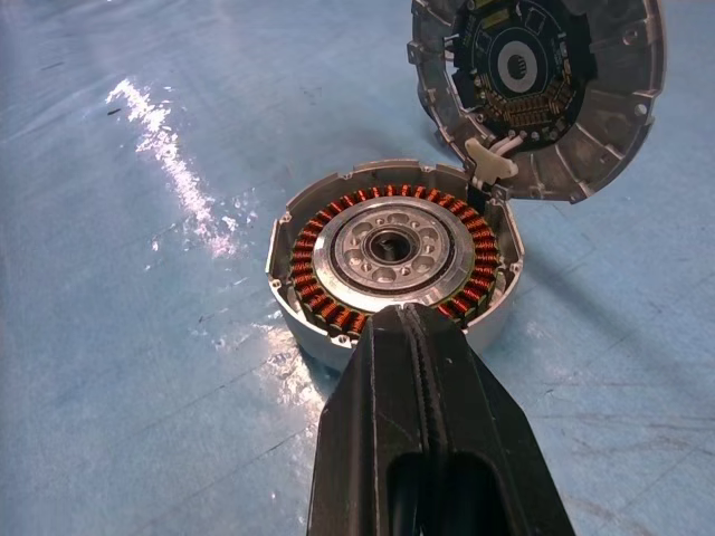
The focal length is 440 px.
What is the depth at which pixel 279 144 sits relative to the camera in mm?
286

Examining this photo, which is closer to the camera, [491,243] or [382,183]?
[491,243]

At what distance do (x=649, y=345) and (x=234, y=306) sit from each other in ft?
0.562

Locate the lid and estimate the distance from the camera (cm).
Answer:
[540, 96], 14.3 cm

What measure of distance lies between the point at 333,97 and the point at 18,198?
0.223 metres

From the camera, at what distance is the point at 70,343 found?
0.654ft

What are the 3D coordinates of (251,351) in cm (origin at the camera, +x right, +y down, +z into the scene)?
(-4.2, 3.5, 18.5)

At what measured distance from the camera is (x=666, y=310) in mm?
172

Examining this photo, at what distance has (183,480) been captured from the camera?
0.154 meters

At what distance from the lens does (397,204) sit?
18.9 centimetres

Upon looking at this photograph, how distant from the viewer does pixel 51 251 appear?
24.5cm

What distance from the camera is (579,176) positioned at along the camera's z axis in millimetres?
142

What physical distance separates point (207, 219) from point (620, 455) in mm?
217

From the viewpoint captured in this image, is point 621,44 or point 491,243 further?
point 491,243

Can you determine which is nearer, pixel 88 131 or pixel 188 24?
pixel 88 131

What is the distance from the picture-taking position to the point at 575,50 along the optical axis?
125 mm

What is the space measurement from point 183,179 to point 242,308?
11.9 centimetres

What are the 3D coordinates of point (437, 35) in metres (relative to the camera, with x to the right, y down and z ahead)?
(0.032, -0.086, 0.161)
